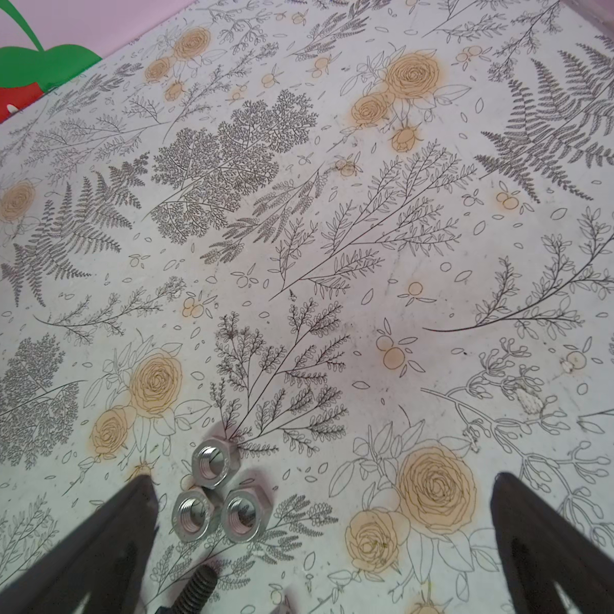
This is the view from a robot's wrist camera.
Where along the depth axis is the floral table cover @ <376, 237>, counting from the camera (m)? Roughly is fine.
0.23
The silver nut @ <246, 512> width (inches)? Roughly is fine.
1
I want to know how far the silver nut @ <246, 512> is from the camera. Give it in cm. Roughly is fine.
19
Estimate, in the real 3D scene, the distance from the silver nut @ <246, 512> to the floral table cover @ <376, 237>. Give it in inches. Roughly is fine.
7
